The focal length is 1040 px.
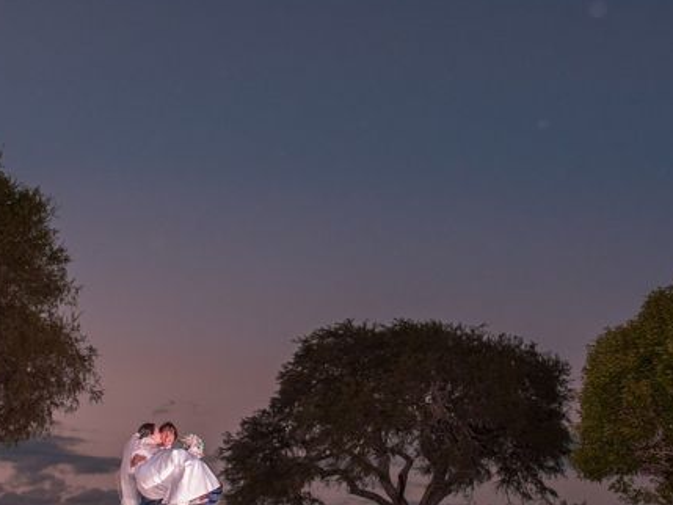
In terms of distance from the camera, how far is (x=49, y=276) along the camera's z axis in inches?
1482

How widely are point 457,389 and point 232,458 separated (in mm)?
12013

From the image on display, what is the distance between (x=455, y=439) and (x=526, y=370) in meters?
5.16

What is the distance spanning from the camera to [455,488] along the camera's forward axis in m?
51.2

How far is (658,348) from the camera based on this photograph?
38.5m

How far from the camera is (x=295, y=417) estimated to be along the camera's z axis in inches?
2038

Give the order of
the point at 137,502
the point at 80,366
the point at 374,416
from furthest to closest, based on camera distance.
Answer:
the point at 374,416, the point at 80,366, the point at 137,502

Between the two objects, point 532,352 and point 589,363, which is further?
point 532,352

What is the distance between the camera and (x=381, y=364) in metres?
52.6

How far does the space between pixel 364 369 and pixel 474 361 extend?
5.54 metres

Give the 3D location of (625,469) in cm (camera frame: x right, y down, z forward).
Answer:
(1087, 819, 3935)

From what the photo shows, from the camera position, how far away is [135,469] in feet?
72.2

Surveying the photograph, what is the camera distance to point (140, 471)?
71.5 ft

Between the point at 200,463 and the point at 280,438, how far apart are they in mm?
31830

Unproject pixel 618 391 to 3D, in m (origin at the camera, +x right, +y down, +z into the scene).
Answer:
(10.67, 5.25, 39.48)

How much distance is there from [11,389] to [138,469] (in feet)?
51.7

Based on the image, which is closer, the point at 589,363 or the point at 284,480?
the point at 589,363

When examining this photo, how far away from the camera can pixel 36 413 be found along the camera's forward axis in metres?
36.5

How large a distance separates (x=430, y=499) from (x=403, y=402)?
5.65m

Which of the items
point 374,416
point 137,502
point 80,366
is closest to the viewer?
point 137,502

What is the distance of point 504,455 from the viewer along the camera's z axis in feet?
173

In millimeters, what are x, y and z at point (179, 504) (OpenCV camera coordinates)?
(-3288, 5279, 21842)
